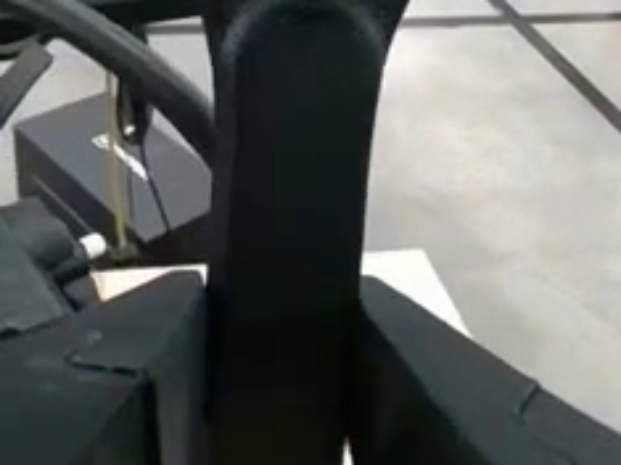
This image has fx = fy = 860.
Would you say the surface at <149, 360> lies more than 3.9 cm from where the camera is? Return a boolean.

True

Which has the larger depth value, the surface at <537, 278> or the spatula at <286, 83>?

The surface at <537, 278>.

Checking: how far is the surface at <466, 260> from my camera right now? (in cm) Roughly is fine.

212 cm.

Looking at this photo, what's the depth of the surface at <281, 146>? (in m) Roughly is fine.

0.09 m.

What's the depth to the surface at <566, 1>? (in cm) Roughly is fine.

337 cm.

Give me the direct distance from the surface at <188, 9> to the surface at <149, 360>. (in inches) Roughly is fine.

31 in.

